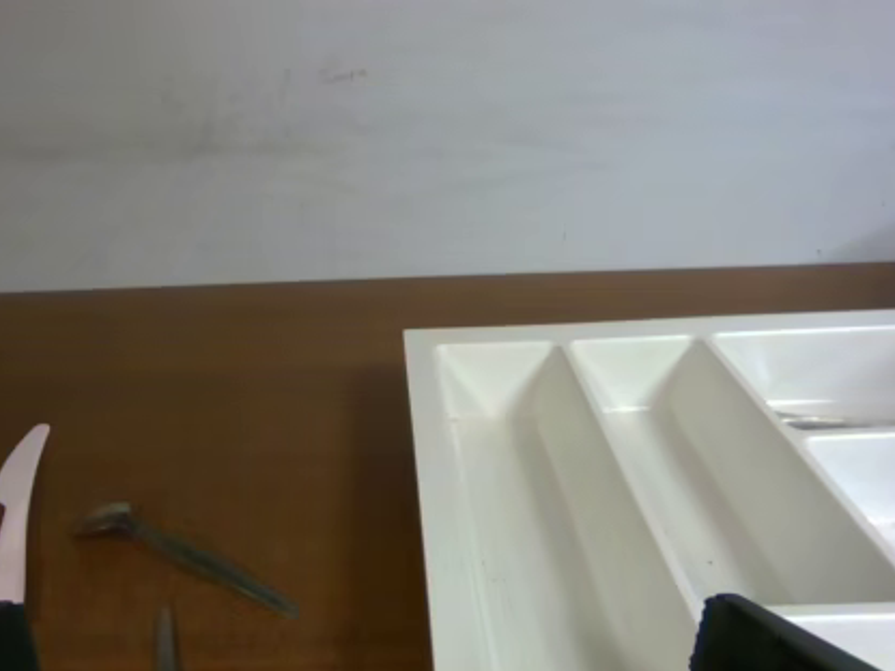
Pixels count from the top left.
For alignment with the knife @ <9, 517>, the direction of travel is left.
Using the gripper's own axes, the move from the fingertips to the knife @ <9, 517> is 19.0 cm left, 15.0 cm down and 22.8 cm forward.
